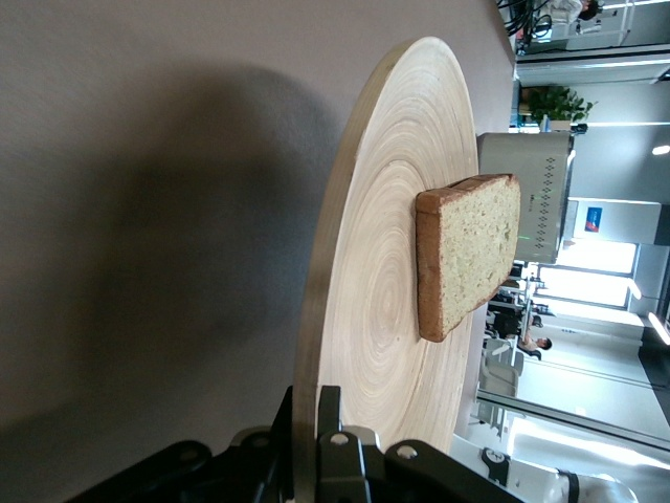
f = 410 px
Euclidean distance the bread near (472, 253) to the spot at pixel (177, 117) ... 22.8 cm
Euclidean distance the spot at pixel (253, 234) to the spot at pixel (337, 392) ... 11.3 cm
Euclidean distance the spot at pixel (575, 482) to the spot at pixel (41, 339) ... 99.0 cm
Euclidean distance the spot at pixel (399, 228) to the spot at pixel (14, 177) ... 18.7 cm
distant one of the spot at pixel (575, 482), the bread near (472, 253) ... the spot at pixel (575, 482)
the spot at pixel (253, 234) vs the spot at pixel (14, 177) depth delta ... 10.8 cm
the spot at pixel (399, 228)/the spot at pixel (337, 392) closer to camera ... the spot at pixel (337, 392)
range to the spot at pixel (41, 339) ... 13.8 cm
